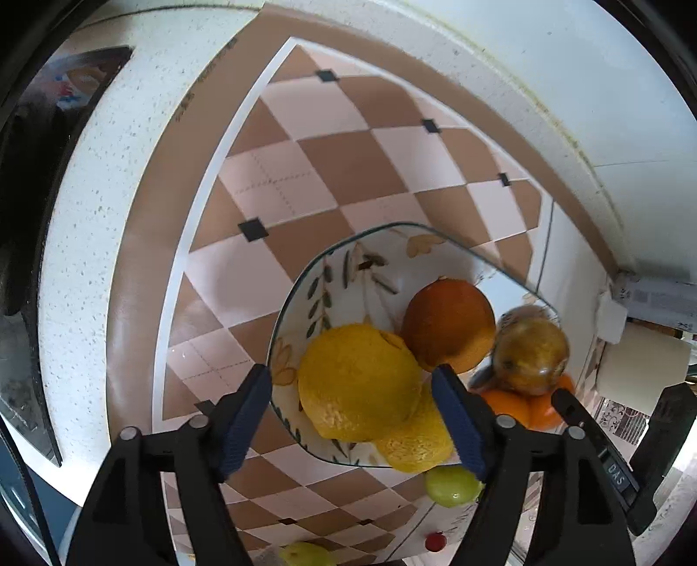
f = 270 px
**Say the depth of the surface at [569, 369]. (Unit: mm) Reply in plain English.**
Relative to the camera, the surface at [569, 369] sits at a depth of 270 mm.

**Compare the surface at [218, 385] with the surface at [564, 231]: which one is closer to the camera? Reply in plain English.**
The nearer to the camera, of the surface at [218, 385] and the surface at [564, 231], is the surface at [218, 385].

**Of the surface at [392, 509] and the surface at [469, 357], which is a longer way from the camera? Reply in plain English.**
Of the pair the surface at [392, 509] and the surface at [469, 357], the one farther out is the surface at [392, 509].

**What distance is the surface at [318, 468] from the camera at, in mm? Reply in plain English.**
The surface at [318, 468] appears at a camera distance of 177 mm.

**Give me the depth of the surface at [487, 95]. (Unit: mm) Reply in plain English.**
From the lens, the surface at [487, 95] is about 157 mm away.

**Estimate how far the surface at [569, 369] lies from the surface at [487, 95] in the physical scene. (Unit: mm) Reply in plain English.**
Straight-line distance, the surface at [487, 95] to the surface at [569, 369]: 353 mm.

